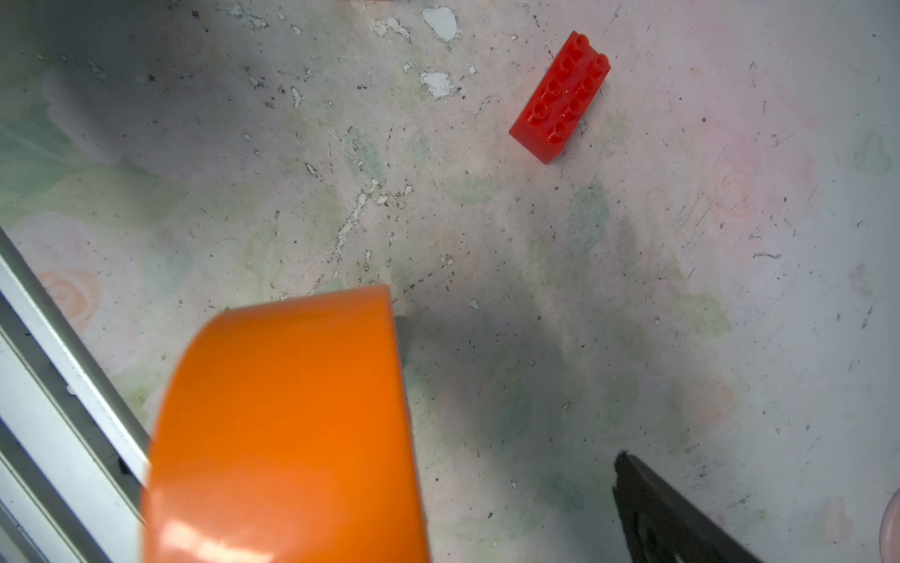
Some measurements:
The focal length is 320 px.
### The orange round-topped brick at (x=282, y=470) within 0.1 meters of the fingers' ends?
yes

